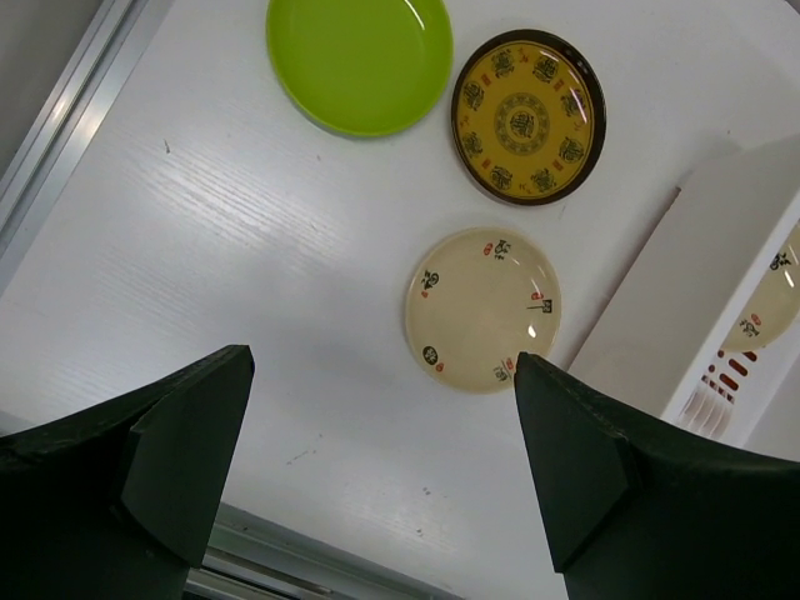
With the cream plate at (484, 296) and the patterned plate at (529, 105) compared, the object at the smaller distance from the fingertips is the cream plate.
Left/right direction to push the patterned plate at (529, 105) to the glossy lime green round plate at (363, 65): left.
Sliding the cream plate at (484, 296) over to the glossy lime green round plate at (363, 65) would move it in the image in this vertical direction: up.
